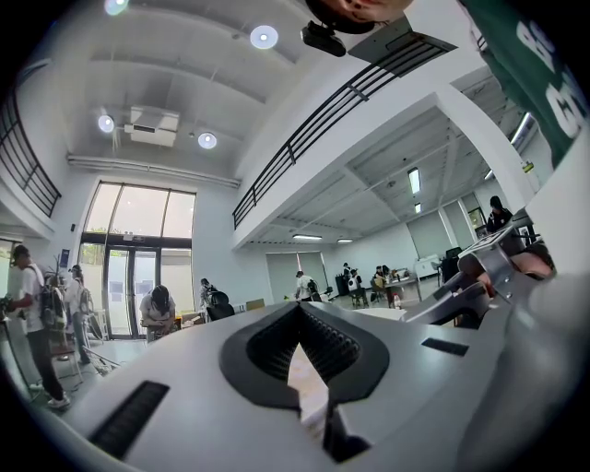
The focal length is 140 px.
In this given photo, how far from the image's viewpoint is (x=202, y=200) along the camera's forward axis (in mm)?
3837

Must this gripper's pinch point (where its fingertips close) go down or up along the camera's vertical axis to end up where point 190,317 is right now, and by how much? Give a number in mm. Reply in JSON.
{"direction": "down", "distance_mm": 1797}

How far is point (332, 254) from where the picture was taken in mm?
7093

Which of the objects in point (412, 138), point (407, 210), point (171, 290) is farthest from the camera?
point (407, 210)

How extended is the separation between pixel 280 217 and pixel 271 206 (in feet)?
2.541

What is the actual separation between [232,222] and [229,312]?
3534 mm

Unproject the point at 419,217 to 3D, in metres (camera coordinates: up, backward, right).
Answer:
(0.794, -4.802, 5.276)

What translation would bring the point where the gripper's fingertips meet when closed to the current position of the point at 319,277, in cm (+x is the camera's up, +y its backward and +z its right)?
(-192.6, -615.1, 103.3)

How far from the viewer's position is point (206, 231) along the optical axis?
11.989ft

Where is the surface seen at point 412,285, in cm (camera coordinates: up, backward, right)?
(-117.5, -261.3, 271.7)

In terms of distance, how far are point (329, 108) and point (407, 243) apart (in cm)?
575.6

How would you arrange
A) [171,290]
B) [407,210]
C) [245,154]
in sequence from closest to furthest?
[171,290]
[245,154]
[407,210]

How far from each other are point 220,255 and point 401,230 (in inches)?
270.44

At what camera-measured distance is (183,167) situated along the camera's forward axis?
331.7cm

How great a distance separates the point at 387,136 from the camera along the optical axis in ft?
4.812

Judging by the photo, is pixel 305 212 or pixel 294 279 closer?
pixel 305 212

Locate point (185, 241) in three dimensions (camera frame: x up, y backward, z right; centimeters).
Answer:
(-18.5, -336.0, -318.9)

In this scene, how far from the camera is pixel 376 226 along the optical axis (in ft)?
18.473

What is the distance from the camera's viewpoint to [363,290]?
4111 millimetres

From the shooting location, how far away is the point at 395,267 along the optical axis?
16.819 feet

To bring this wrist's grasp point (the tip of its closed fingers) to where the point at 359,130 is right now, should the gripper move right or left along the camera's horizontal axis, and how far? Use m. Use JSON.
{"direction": "right", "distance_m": 0.705}

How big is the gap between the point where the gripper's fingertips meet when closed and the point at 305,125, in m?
2.765

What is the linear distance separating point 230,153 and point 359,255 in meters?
6.795

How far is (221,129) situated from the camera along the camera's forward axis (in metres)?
3.340

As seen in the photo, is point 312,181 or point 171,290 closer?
point 312,181

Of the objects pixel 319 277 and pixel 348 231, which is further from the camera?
pixel 319 277

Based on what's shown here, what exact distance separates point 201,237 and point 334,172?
3.789 metres
